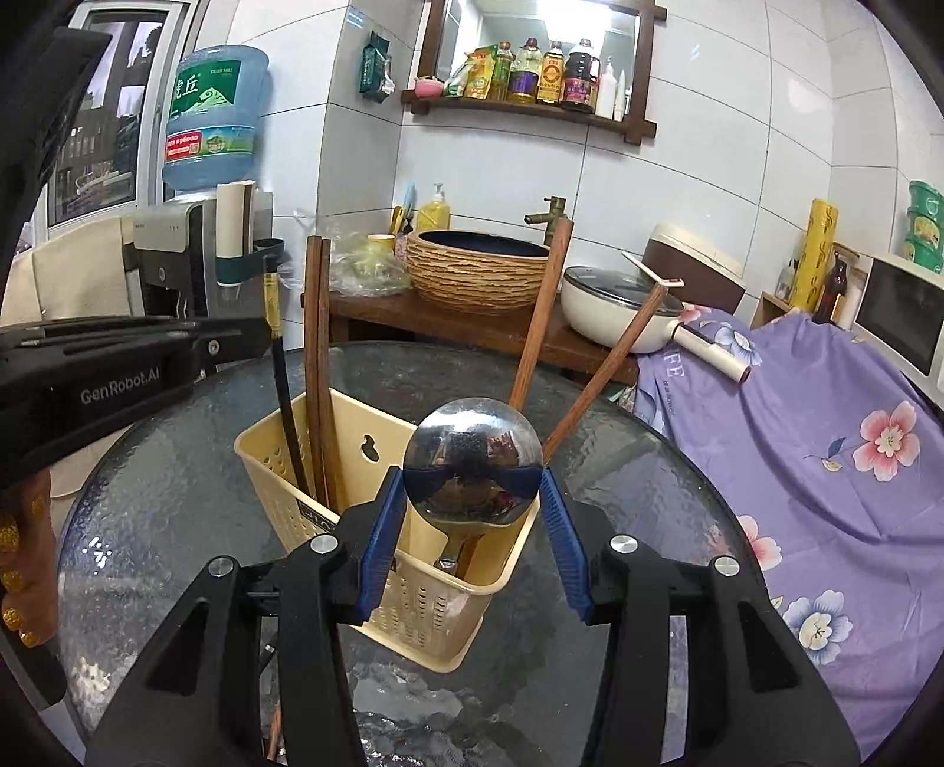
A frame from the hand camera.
Q: How wide is the metal spoon, for grasping purposes?
A: 0.050 m.
Q: Work out how far the metal spoon is from the camera's viewpoint.
A: 0.115 m.
Q: At what distance from the camera does the cream plastic utensil basket at (428, 619) appear?
A: 0.148 m.
